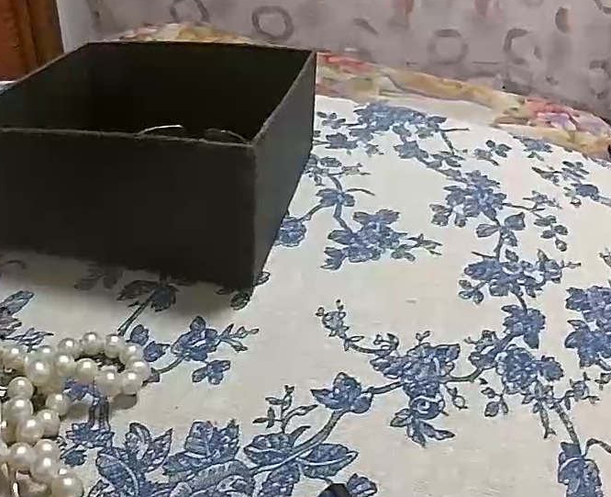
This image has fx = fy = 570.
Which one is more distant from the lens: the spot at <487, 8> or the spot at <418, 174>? the spot at <487, 8>
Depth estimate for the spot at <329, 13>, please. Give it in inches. about 79 inches
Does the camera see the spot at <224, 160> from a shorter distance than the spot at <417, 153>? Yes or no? yes
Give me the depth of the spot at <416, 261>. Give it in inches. about 9 inches
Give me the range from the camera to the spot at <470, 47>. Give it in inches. about 77 inches
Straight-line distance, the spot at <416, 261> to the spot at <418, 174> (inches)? about 3 inches
